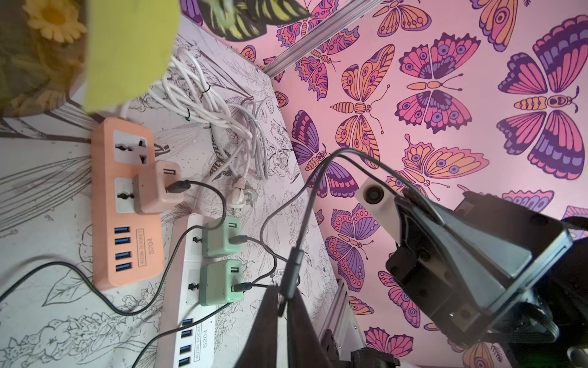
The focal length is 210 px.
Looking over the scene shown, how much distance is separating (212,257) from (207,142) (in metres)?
0.196

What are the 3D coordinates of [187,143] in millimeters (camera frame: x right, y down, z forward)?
(-155, -56, 332)

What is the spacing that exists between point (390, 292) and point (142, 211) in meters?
0.709

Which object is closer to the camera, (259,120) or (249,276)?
(249,276)

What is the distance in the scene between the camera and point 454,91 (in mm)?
530

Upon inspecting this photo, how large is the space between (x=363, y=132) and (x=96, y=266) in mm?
650

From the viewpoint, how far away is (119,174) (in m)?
0.207

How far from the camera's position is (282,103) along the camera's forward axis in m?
0.758

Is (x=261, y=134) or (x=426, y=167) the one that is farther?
(x=426, y=167)

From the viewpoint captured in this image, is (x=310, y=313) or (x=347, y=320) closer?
(x=310, y=313)

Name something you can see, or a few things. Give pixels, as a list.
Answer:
- black charging cable [294,266]

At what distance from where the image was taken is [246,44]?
24.06 inches

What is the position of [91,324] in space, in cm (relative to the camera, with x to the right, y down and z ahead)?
(-16.9, 11.8, 18.0)

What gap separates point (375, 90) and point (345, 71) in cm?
11.1

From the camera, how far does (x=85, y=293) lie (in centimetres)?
18.3

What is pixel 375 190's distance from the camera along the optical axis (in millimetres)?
238

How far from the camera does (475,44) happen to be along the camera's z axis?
505mm

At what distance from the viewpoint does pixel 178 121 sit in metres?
0.329
